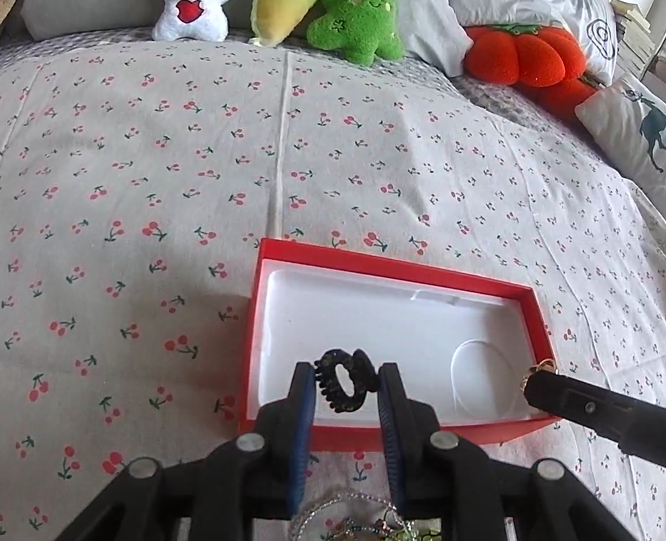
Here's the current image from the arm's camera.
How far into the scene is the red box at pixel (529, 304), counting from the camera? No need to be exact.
8 inches

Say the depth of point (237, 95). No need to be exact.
12 inches

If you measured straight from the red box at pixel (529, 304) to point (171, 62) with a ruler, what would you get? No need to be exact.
15 inches

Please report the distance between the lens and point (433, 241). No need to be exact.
11 inches

